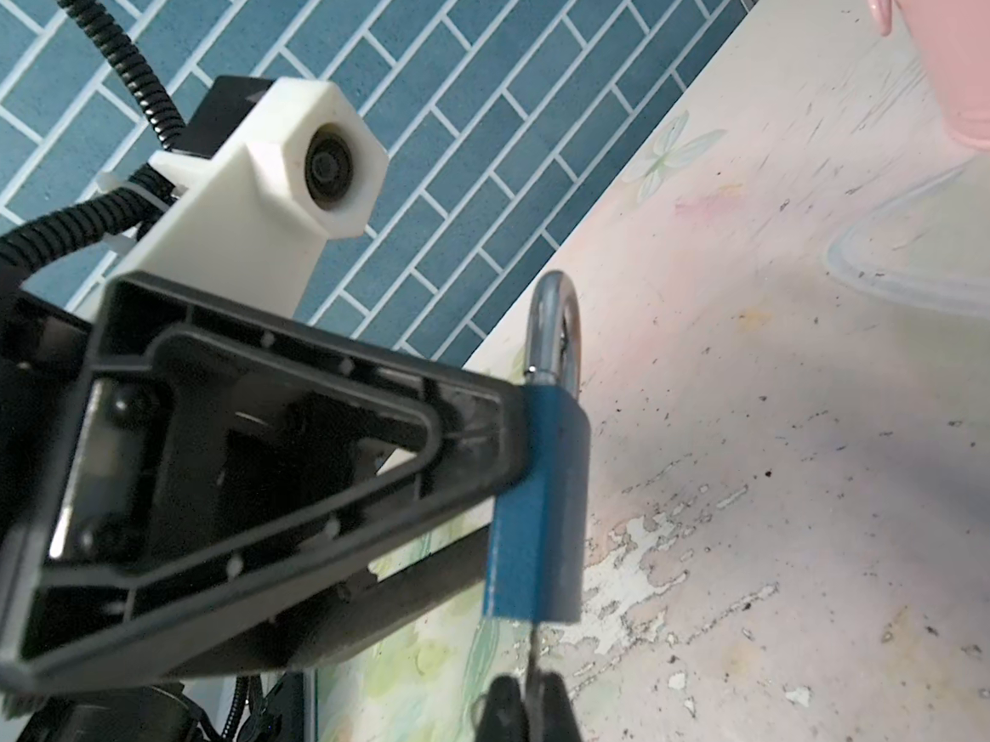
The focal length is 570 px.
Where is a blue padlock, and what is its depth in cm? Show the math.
Pixel: (537, 534)
Opposite edges: (530, 622), (557, 272)
Apparent size = sqrt((557 - 530)**2 + (622 - 272)**2) = 351 px
True size ~ 5.7 cm
Depth = focal length * true size / apparent size = 570 * 5.7 / 351 = 9.3 cm
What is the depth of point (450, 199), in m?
0.597
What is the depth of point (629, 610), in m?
0.268
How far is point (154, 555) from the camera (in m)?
0.095
